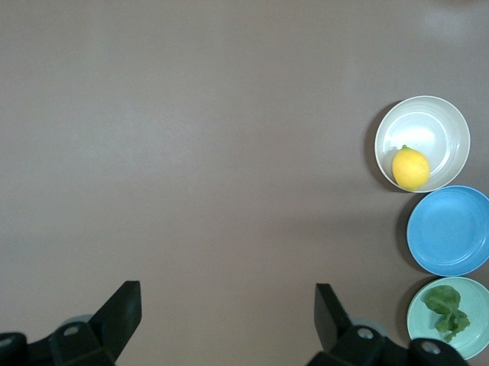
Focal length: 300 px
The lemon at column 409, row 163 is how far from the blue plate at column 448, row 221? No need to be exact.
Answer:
Just about 0.18 m.
